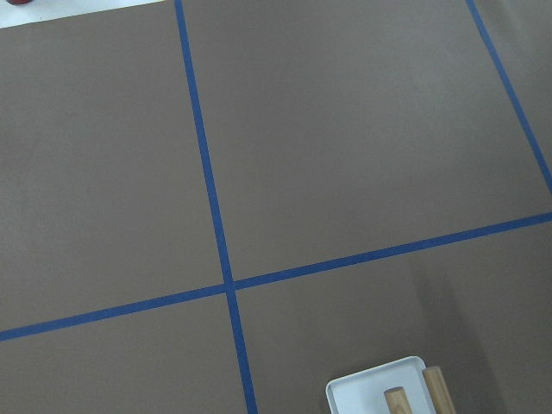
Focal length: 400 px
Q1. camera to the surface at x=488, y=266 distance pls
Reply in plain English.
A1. That's 45.0 cm.

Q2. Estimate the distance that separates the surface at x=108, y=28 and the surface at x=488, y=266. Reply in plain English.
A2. Close to 55.9 cm.

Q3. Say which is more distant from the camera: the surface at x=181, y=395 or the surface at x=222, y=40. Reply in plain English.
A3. It would be the surface at x=222, y=40.

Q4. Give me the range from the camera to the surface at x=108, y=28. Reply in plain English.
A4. Its depth is about 53.2 cm.

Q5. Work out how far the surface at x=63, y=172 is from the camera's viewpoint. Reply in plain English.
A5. I'd say 47.2 cm.

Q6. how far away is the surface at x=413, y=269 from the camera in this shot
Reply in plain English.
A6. It's 44.7 cm away.

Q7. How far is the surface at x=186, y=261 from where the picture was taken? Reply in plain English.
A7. That's 44.4 cm.

